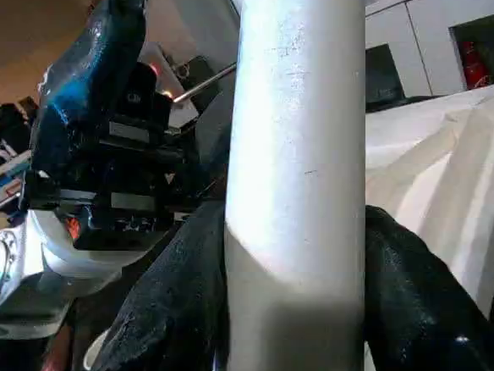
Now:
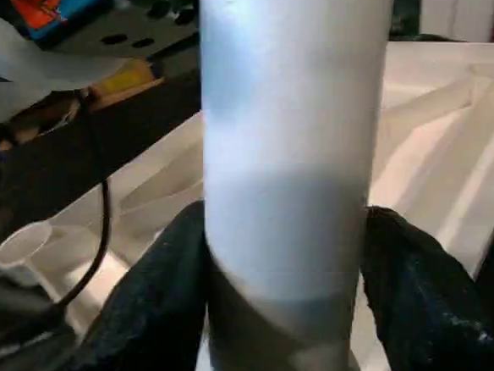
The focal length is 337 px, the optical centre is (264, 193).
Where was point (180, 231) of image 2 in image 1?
on the gripper
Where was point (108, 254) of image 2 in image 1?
hidden
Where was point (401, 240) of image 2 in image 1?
on the gripper
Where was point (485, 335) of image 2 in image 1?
on the gripper
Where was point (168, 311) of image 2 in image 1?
on the gripper
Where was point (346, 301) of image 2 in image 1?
on the gripper
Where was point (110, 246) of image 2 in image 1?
hidden
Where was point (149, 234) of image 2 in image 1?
hidden
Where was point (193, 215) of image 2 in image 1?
on the gripper
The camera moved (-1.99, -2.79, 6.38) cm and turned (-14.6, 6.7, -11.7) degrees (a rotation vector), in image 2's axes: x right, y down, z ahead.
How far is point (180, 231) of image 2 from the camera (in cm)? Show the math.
Match in image 1: it moves with the camera, so can't triangulate
Depth by eye ~ 8.2 cm
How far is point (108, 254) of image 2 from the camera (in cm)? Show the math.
Match in image 1: hidden, so can't triangulate
Depth by eye ~ 31.9 cm
